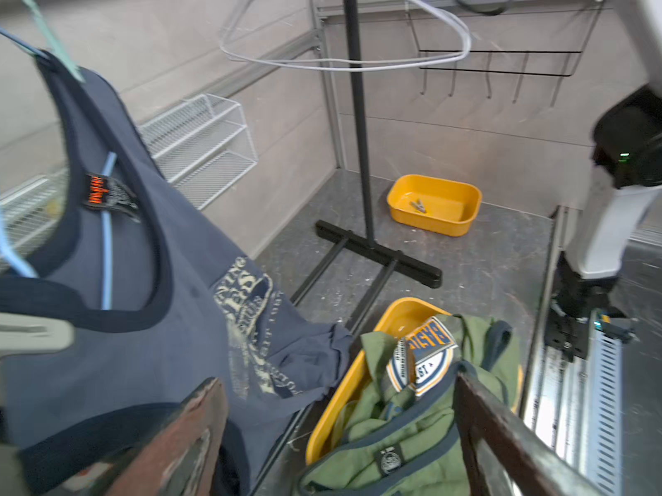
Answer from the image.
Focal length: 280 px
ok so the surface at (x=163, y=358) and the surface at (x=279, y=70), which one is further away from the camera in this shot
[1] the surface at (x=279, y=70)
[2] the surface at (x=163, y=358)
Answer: [1] the surface at (x=279, y=70)
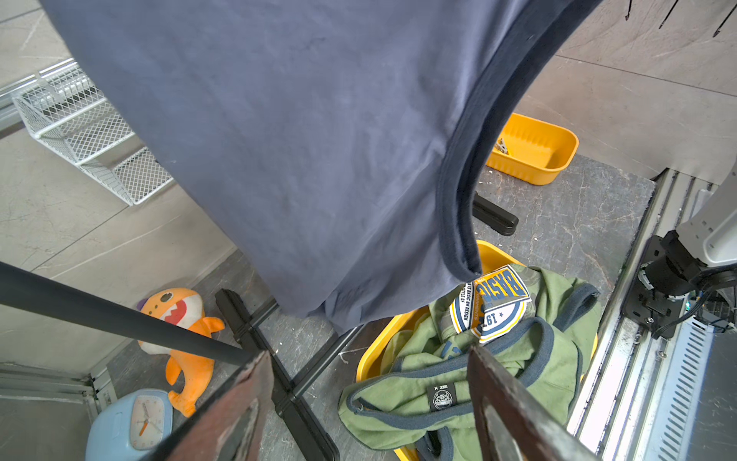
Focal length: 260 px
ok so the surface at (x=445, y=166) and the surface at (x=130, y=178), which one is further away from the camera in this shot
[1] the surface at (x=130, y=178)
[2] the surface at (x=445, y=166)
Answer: [1] the surface at (x=130, y=178)
